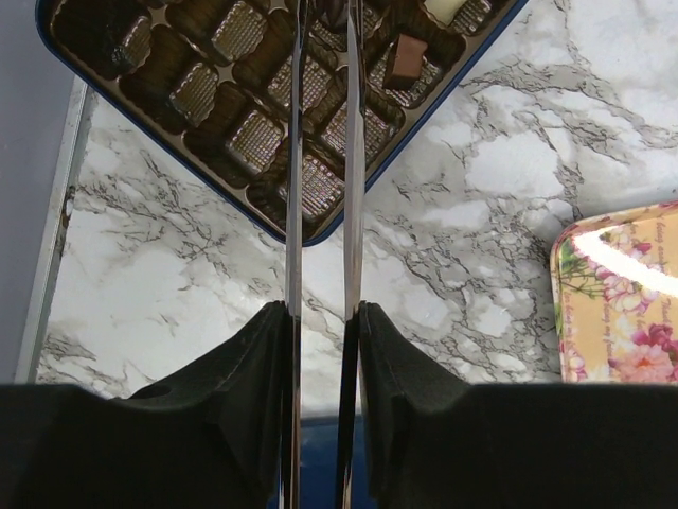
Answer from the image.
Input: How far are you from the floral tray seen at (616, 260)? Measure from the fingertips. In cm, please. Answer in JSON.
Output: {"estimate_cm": 20.6}
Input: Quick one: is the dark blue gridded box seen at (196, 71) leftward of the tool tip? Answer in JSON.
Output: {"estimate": true}
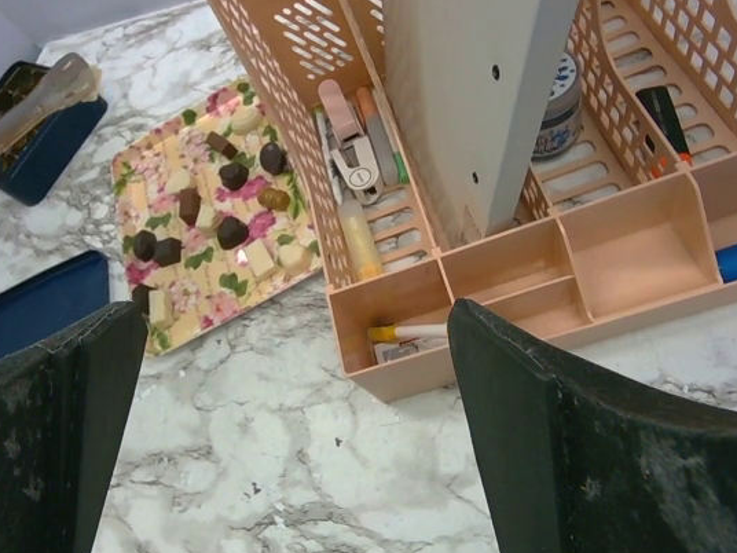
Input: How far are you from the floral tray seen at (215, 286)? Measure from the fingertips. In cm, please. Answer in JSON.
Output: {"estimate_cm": 40.0}
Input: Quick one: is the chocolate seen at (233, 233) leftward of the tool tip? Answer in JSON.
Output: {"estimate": true}
